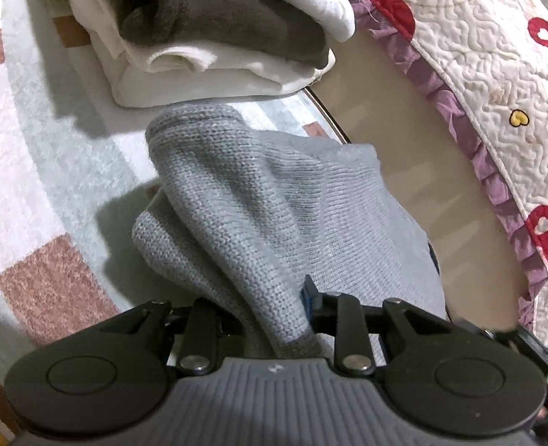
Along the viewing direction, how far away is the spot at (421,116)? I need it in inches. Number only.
16.2

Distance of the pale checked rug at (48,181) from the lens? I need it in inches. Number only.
5.1

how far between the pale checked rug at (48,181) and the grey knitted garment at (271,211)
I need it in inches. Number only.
5.7

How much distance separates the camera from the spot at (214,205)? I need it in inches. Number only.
3.6

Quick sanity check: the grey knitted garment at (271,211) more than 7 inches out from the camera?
No.

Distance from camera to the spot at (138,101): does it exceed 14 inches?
No.

